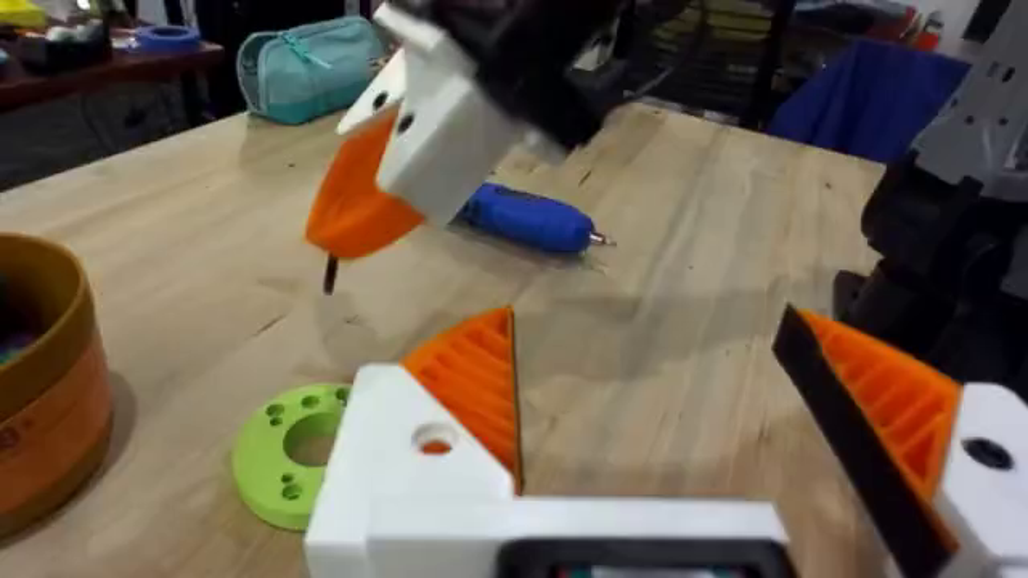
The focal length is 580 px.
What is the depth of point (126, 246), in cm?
46.8
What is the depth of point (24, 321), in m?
0.329
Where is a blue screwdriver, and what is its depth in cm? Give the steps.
Position in the image: (522, 217)
Edge pixels: (527, 246), (542, 196)
Span in pixels = sqrt((542 - 527)^2 + (246 - 196)^2) = 52 px
Physical span ≈ 4.6 cm
Distance = focal length * physical span / span in pixels = 580 * 4.6 / 52 = 51.3 cm
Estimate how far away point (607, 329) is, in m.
0.450
